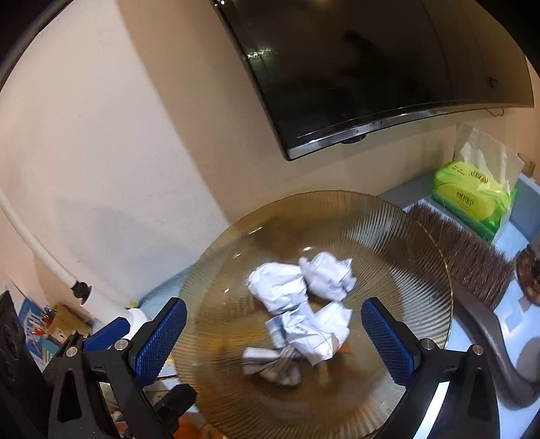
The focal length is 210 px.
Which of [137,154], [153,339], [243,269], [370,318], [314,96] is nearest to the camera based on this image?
[153,339]

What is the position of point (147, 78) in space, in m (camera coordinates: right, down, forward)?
(-0.134, -0.166, 0.148)

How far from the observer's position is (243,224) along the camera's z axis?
0.889ft

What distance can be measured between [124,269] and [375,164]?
1.508 feet

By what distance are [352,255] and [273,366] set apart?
0.524ft

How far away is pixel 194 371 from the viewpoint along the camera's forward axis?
184mm

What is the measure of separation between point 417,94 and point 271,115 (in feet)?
0.513

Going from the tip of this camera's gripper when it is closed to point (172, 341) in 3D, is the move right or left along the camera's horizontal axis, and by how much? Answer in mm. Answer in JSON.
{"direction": "left", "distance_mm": 50}

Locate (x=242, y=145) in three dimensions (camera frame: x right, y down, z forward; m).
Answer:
(-0.034, -0.103, 0.229)

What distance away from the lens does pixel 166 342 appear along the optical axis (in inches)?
3.01

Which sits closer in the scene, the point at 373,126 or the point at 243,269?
the point at 373,126

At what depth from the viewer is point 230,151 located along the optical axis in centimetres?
23.1

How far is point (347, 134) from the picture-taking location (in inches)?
5.89

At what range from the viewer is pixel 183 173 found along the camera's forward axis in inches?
9.13

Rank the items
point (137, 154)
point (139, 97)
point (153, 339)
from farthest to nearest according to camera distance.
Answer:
point (137, 154), point (139, 97), point (153, 339)

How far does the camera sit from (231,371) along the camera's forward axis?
19.2 centimetres

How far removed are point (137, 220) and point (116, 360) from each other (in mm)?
252

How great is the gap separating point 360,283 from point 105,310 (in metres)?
0.400

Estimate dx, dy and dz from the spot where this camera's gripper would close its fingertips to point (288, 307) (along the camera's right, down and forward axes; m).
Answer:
(0.018, 0.045, 0.080)

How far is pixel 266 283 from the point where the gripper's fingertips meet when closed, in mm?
84

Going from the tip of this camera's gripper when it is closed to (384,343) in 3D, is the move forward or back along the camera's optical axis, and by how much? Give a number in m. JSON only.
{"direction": "back", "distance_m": 0.058}

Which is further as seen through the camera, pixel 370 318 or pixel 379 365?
pixel 379 365

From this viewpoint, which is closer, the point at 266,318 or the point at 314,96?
the point at 314,96

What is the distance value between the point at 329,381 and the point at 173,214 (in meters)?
0.277

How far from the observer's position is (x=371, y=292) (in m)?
0.202

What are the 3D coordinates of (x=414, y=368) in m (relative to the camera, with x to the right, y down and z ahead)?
(0.051, 0.049, 0.047)

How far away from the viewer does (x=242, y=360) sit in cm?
19.7
